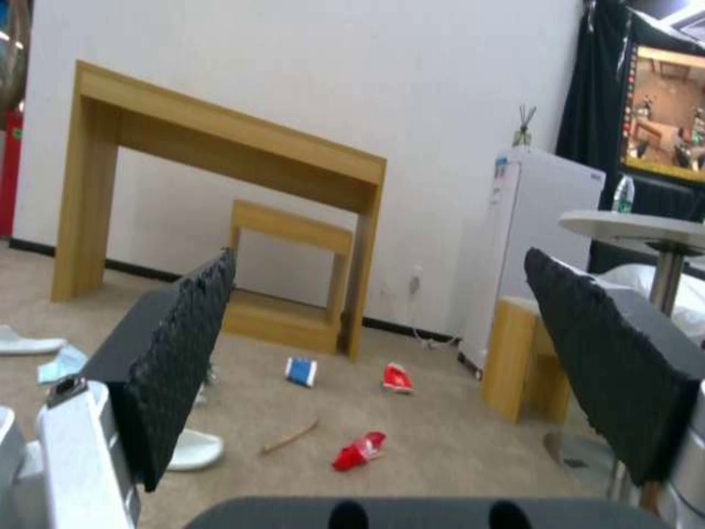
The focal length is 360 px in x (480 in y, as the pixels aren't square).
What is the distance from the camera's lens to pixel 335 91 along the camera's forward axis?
2206mm

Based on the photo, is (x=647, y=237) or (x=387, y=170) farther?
(x=387, y=170)

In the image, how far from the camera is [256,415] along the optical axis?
1.11 m

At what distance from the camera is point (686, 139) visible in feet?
3.33

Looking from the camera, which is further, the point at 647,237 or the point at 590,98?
the point at 590,98

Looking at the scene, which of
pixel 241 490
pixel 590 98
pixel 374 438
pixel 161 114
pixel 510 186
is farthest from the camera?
pixel 590 98

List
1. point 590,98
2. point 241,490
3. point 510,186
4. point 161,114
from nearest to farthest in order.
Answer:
point 241,490 → point 161,114 → point 510,186 → point 590,98

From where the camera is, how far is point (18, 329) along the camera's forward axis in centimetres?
121.2

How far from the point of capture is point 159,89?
57.84 inches

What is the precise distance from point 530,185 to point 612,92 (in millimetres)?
1364

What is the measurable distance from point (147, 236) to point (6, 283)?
666 mm

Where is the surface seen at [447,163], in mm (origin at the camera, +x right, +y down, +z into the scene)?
(659, -533, 2388)

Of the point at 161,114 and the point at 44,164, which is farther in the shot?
the point at 44,164

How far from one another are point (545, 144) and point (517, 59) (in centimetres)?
49.4

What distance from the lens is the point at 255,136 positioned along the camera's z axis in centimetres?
156.0

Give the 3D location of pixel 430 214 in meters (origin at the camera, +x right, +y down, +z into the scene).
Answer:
(0.545, -0.270, 2.400)

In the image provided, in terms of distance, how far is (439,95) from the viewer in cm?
233.2

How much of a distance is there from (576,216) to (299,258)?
1518 millimetres

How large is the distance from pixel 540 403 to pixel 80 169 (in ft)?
7.48

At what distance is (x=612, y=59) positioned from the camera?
8.388 feet

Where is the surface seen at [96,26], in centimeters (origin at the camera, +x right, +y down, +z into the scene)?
(-141.5, -101.3, 193.7)

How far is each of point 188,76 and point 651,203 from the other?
10.814 ft

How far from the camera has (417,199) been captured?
2.38 meters
